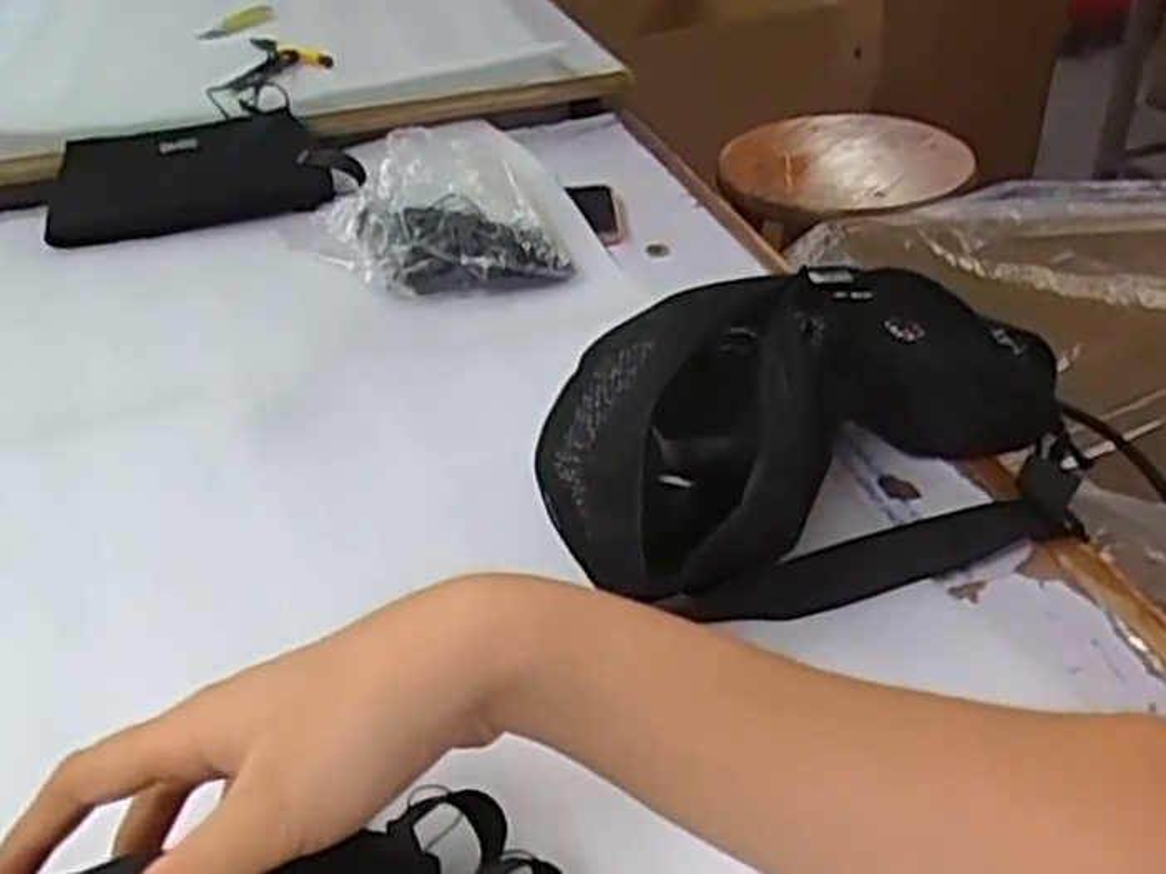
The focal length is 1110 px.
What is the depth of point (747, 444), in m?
0.433
